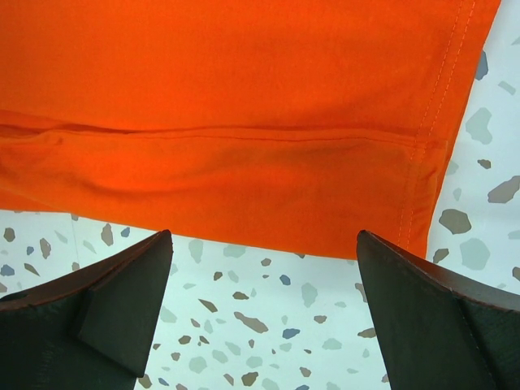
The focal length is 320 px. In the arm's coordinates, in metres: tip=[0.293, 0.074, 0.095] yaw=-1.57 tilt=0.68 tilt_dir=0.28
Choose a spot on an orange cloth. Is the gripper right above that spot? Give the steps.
Orange cloth: pixel (291, 125)
Spot straight below the gripper: (289, 198)
Error right in the image ≈ 0.001 m
Error up in the image ≈ 0.051 m
Image right, in the arm's axes = (cos(yaw), sin(yaw)) = (cos(-1.57), sin(-1.57)) = (0.001, -1.000)
Image up, in the arm's axes = (-sin(yaw), cos(yaw)) = (1.000, 0.001)
Move = error right × image right + error up × image up = 0.001 × (0.001, -1.000) + 0.051 × (1.000, 0.001) = (0.051, -0.001) m
New position = tip + move = (0.293, 0.074) + (0.051, -0.001) = (0.344, 0.073) m
Distance to move = √(0.051² + (-0.001)²) = 0.051 m
Lined up (within 0.02 m)? 0.051 ≥ 0.02, so no
